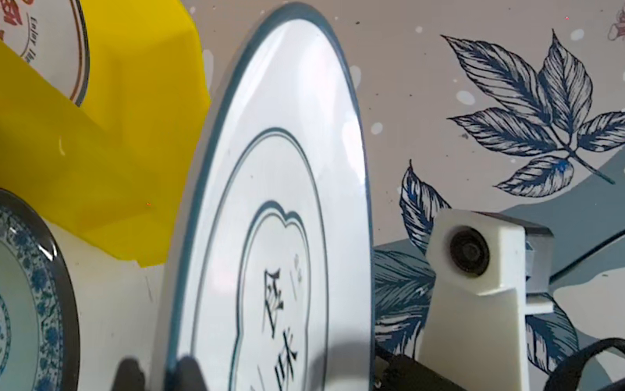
pixel [172, 275] depth estimate: 9.8 cm.
viewer distance to pixel [449, 143]: 72.9 cm.
camera-nearest of pixel [168, 57] and pixel [58, 171]: Pixel [58, 171].
deeper object, pixel [74, 313] vs pixel [193, 225]: Pixel [74, 313].
camera range to pixel [141, 83]: 55.4 cm.
